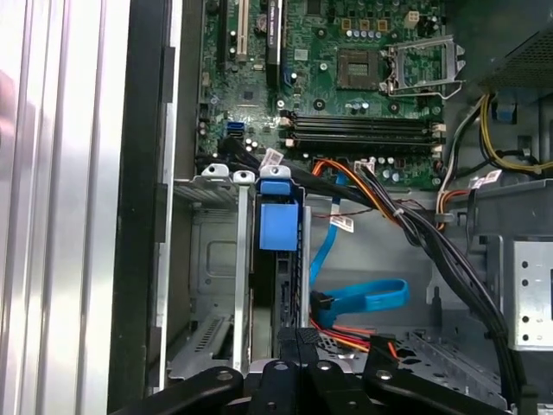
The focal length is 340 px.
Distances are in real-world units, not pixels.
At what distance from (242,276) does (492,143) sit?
31.0 cm

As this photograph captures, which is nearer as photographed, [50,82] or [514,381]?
[514,381]

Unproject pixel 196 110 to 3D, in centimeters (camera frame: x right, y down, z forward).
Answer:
(-7.5, -9.8, 33.2)

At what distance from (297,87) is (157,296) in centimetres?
24.8

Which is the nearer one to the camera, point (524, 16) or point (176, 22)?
point (176, 22)

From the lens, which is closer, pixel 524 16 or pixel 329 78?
pixel 524 16

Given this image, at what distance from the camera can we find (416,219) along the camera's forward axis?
0.279 metres

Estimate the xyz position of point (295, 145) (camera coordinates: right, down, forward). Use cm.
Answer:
(2.0, -6.2, 32.7)

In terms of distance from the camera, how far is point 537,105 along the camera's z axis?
356 mm

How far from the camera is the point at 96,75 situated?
0.362m

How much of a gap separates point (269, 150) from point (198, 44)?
0.500ft

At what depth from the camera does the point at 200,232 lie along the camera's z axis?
1.138 ft

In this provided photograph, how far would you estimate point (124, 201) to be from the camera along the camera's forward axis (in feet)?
0.580

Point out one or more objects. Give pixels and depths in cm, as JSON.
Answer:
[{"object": "disk", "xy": [278, 220], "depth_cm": 19.4}]

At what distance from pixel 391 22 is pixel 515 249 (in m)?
0.266

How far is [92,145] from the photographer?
1.172 feet

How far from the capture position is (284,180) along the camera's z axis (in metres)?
0.196

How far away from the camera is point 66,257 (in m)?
0.350
